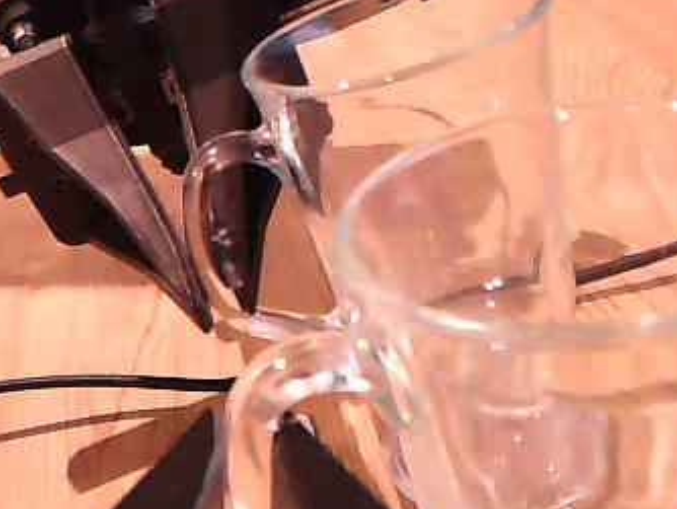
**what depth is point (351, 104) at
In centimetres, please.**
18.4

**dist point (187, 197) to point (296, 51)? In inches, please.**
2.2

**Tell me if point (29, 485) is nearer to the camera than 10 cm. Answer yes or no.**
No.

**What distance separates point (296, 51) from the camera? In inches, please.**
9.1

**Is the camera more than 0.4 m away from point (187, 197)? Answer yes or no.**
No.

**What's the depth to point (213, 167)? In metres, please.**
0.198

